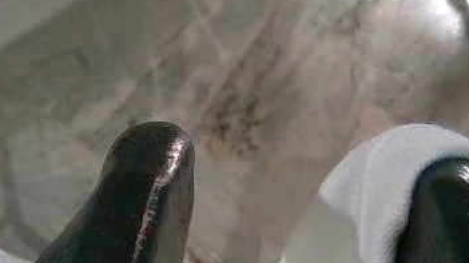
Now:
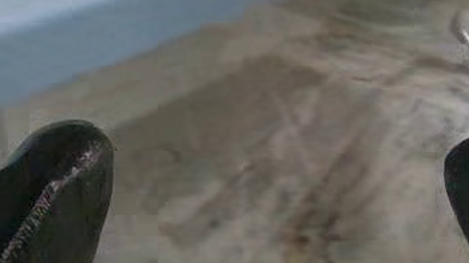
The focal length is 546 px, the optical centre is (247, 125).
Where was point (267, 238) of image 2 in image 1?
[188, 130]
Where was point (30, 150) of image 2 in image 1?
on the gripper
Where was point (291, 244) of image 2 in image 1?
[213, 134]
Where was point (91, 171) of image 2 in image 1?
on the gripper
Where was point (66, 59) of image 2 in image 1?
out of view
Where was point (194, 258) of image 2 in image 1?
hidden
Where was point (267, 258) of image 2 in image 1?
hidden
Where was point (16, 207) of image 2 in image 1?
on the gripper
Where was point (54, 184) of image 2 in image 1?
on the gripper
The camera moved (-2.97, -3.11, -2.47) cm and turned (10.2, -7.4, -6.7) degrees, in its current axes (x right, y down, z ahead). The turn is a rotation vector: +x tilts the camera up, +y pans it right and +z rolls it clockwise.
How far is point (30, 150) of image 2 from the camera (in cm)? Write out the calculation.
In image 1: it moves with the camera, so can't triangulate
Depth by eye ≈ 8.6 cm
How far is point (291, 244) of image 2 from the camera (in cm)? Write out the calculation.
In image 1: (213, 134)
Lens distortion: small
Without the rotation = (213, 134) rotated by (-10.2, 7.4, 6.7) degrees = (277, 233)
Shift in x = 277 - 291 = -14 px
Pixels from centre = 277 - 247 = 30 px
Depth = (focal length · move right - pixels from centre · move ahead) / shift = (546 · (-2.97) - 30 · (-2.47)) / (-14) = (-1621.62 - (-74.1)) / (-14) = -1547.52 / (-14) = 110.5 cm
